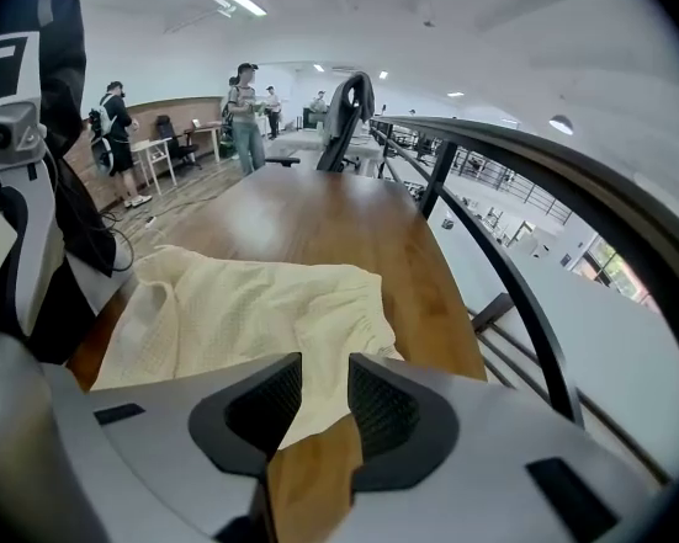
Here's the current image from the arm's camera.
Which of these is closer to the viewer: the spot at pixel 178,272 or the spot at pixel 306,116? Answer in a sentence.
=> Comparing how far the spot at pixel 178,272 and the spot at pixel 306,116 are from the camera, the nearer is the spot at pixel 178,272.
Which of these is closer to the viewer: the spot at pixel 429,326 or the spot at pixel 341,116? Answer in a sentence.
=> Comparing how far the spot at pixel 429,326 and the spot at pixel 341,116 are from the camera, the nearer is the spot at pixel 429,326.
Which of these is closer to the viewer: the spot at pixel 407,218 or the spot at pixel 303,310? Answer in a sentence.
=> Comparing how far the spot at pixel 407,218 and the spot at pixel 303,310 are from the camera, the nearer is the spot at pixel 303,310.
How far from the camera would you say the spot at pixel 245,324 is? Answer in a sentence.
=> The image puts the spot at pixel 245,324 at a depth of 0.207 m.
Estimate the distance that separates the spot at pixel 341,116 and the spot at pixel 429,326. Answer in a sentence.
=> The 3D distance between the spot at pixel 341,116 and the spot at pixel 429,326 comes to 0.894 m.
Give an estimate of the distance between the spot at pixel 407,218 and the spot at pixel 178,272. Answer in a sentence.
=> The real-world distance between the spot at pixel 407,218 and the spot at pixel 178,272 is approximately 0.520 m.
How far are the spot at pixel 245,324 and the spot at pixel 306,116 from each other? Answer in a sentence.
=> The distance separating the spot at pixel 245,324 and the spot at pixel 306,116 is roughly 2.294 m.
